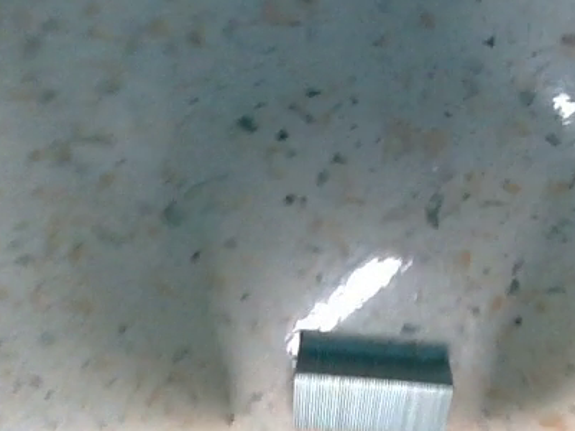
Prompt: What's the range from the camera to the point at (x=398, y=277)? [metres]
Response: 0.083 metres.

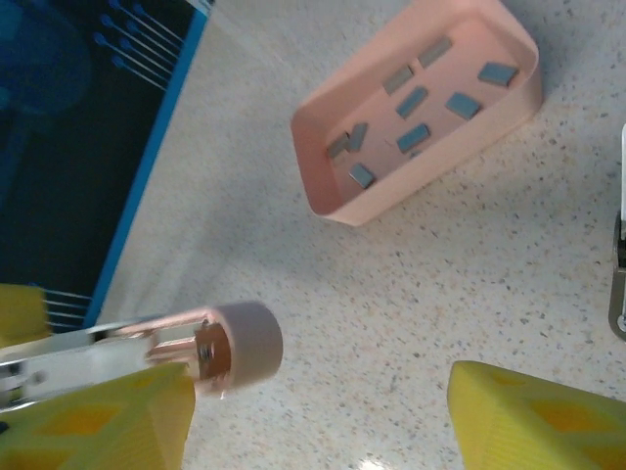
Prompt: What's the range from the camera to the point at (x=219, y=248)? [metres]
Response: 0.453 metres.

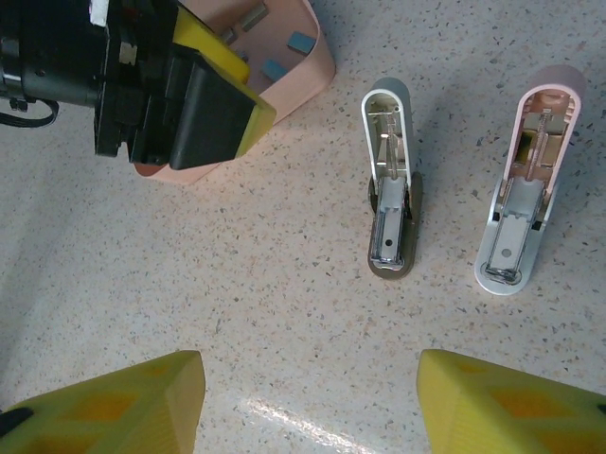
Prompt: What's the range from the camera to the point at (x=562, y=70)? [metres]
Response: 0.146 metres.

